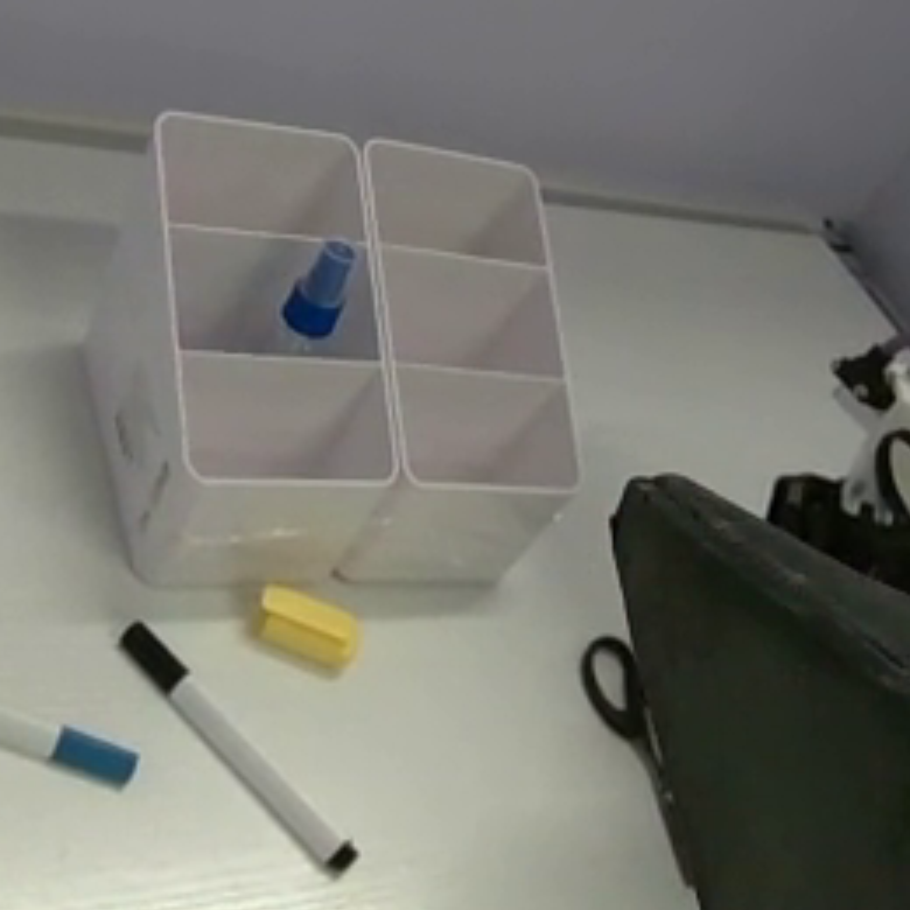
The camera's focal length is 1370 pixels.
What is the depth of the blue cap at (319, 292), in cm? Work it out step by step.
True size ≈ 4.3 cm
Endpoints: (299, 334), (345, 243)
Size in the image = sqrt((345 - 299)^2 + (334 - 243)^2) = 102 px
Depth = focal length * true size / size in the image = 1370 * 4.3 / 102 = 57.8 cm
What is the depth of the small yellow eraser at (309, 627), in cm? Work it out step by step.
True size ≈ 4.3 cm
Endpoints: (260, 608), (357, 647)
Size in the image = sqrt((357 - 260)^2 + (647 - 608)^2) = 105 px
Depth = focal length * true size / size in the image = 1370 * 4.3 / 105 = 56.1 cm
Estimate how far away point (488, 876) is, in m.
0.518
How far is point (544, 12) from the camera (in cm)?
84.4
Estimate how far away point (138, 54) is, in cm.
78.6
